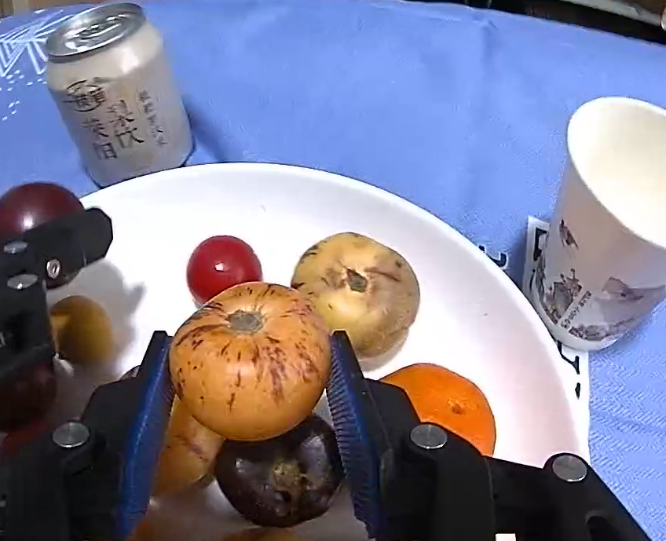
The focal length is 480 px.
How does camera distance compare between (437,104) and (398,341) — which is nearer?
(398,341)

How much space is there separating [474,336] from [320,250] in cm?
6.4

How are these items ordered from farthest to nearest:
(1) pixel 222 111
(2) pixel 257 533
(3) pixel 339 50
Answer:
(3) pixel 339 50, (1) pixel 222 111, (2) pixel 257 533

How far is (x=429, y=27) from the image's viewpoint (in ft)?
1.034

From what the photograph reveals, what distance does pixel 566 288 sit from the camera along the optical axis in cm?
16.9

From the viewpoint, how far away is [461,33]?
311 millimetres

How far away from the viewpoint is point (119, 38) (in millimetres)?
185

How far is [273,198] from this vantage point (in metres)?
0.199

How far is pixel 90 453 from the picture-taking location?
0.225 feet

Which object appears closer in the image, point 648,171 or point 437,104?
point 648,171

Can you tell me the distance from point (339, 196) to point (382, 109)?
0.102 meters

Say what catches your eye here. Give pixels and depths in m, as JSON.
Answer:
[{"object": "yellow spotted fruit", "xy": [355, 287], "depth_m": 0.159}, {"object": "orange streaked tomato", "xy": [247, 357], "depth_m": 0.101}, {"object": "plate", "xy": [289, 198], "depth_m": 0.198}, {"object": "paper cup", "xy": [634, 221], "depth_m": 0.126}, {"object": "cherry tomato", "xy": [223, 266], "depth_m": 0.177}]

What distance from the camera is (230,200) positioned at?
0.200 meters

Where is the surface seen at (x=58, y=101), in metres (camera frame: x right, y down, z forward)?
(-0.133, -0.082, 0.198)

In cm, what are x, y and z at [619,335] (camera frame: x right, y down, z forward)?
(12.1, 3.0, 17.7)

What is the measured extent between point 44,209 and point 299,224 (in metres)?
0.101

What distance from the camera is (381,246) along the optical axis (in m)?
0.168
